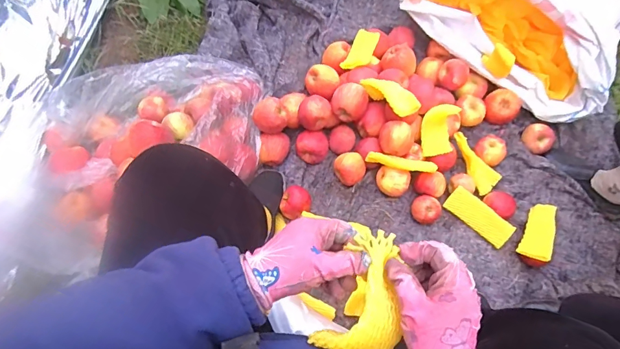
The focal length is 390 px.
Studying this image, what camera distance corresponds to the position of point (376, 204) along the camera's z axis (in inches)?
36.33

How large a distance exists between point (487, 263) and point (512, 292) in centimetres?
7.8

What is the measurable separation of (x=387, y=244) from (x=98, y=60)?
38.01 inches

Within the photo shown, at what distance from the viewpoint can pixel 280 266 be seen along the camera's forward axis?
34.2cm

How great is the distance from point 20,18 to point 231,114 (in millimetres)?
682

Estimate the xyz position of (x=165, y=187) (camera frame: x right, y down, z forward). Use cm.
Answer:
(-19.2, 1.9, 53.1)

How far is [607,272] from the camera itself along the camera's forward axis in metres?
0.841

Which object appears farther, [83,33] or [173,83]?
[83,33]

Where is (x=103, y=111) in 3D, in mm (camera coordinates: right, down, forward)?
(-461, -137, 907)

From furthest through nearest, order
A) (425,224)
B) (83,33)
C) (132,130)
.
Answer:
(83,33) → (425,224) → (132,130)

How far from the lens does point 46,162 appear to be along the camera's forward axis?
3.099 feet

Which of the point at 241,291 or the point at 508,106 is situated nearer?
the point at 241,291

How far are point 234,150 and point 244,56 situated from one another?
322mm

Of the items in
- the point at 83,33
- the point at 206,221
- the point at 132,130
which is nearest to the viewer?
the point at 206,221

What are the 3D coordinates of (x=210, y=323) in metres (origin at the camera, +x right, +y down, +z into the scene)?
(-0.078, 0.119, 0.309)

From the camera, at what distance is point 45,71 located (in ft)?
3.530

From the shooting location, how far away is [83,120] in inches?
35.44

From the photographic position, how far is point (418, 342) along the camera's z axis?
1.021ft

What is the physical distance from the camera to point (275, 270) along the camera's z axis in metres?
0.340

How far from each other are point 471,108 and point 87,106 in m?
0.901

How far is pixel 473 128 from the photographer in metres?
1.000
